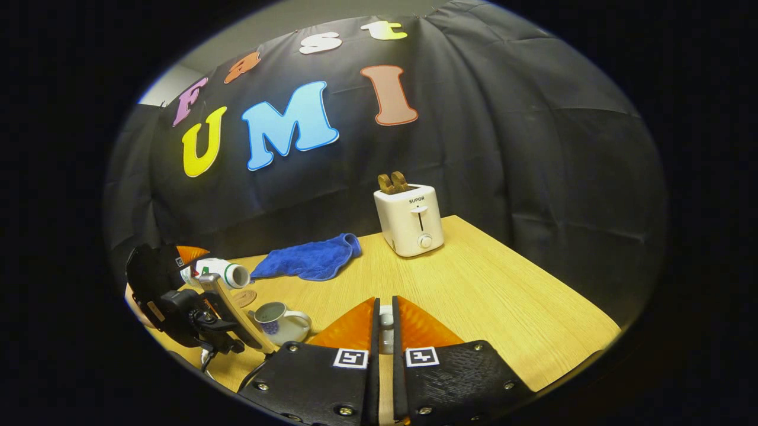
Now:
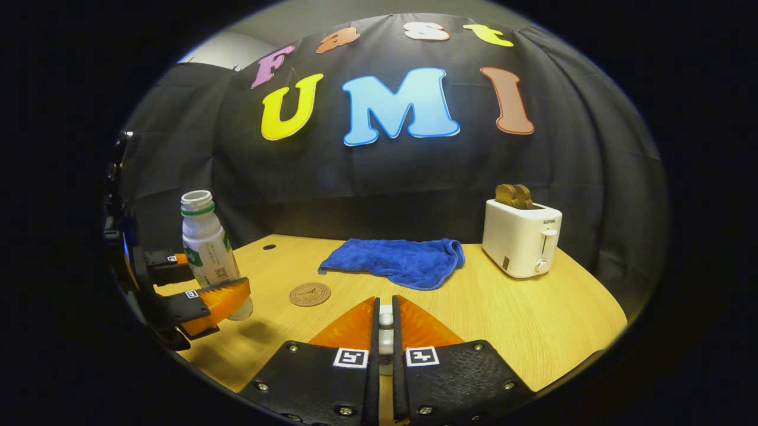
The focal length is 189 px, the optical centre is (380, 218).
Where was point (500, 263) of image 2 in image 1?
[392, 246]
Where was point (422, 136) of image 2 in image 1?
[308, 149]
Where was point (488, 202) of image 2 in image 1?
[374, 194]
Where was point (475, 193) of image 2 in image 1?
[366, 187]
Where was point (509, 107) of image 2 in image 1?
[389, 101]
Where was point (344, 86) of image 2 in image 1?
[244, 116]
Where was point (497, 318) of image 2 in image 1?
[380, 294]
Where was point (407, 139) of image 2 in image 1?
[297, 154]
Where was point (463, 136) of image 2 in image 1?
[346, 139]
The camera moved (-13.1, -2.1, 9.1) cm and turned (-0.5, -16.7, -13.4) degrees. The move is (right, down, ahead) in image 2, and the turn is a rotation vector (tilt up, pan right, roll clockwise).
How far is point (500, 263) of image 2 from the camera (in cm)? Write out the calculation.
In image 1: (392, 246)
Lens distortion: too large to triangulate
Estimated depth ≈ 37.2 cm
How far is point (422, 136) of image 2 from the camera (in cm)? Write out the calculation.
In image 1: (308, 149)
Lens distortion: too large to triangulate
Estimated depth ≈ 52.2 cm
